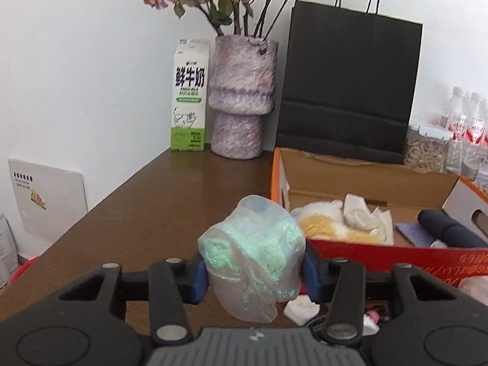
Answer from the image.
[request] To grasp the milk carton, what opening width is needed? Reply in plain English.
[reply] A gripper closing on the milk carton needs an opening of about 72 mm.
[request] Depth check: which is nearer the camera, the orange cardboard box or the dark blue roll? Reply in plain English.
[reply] Comparing how far the orange cardboard box and the dark blue roll are from the camera, the nearer is the orange cardboard box.
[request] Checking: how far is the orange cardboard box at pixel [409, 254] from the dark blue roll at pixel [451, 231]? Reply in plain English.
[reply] The Euclidean distance from the orange cardboard box to the dark blue roll measures 140 mm.
